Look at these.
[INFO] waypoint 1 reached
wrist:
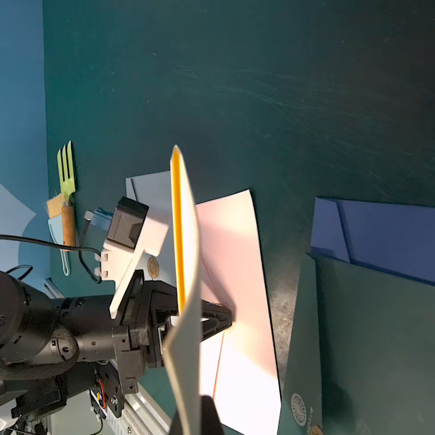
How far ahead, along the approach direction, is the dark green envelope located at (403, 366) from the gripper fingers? 7.3 centimetres
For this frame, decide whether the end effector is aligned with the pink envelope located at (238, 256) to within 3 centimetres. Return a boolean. False
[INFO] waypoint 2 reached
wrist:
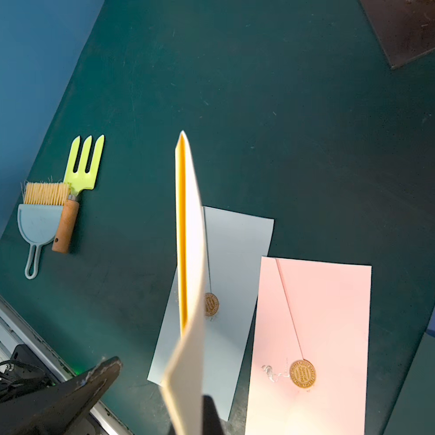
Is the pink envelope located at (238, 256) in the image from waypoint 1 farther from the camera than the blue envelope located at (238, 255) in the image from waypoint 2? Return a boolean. False
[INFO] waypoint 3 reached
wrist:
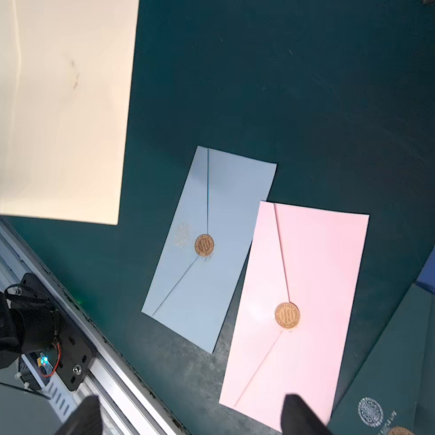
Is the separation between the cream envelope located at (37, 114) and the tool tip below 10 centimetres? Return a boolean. False
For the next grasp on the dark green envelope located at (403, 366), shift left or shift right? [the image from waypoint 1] Right
